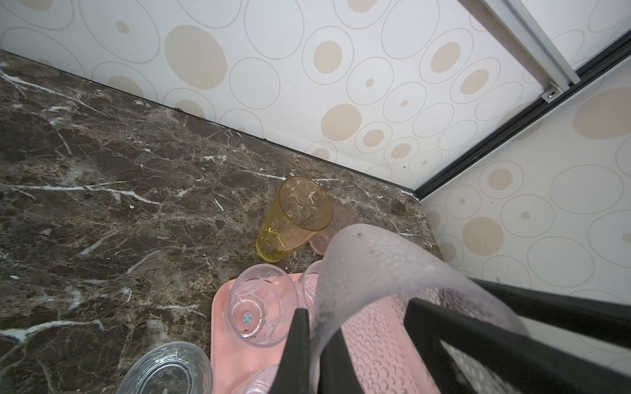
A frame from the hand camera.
Query: Say the depth of the spot at pixel (122, 162).
Result: ~346 mm
Query: How much distance separates the camera from the spot at pixel (476, 134)?
Result: ~648 mm
Query: For this image, is the spot at pixel (555, 125) less than 850 mm away from the camera? Write 1 for yes and 0 for no.
Result: 1
Query: How far from the camera would you say the spot at pixel (200, 146) is?
Result: ~433 mm
Query: Is the spot at pixel (72, 226) farther from the camera than the spot at pixel (332, 183), or is it the other way around?
Result: The spot at pixel (332, 183)
Query: i need the depth for the spot at pixel (545, 188)
Result: ~545 mm
